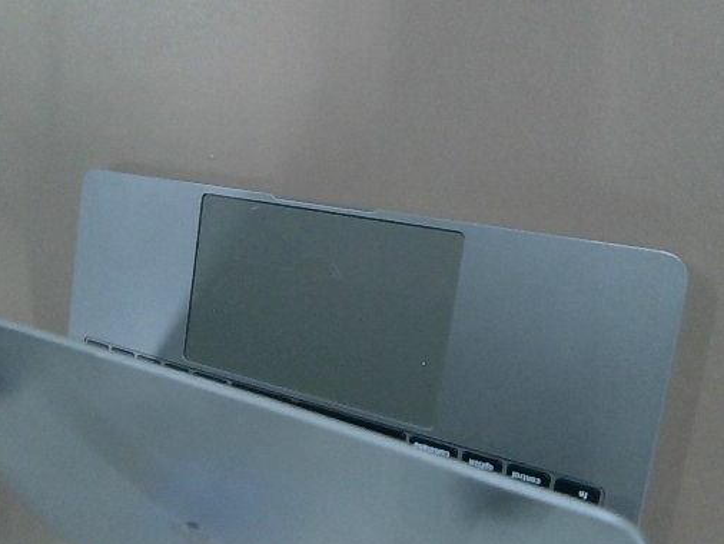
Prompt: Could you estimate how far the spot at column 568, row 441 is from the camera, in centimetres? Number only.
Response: 25.7

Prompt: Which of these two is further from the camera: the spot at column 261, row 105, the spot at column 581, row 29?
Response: spot at column 261, row 105

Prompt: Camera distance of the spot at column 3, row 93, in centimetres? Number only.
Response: 40.3

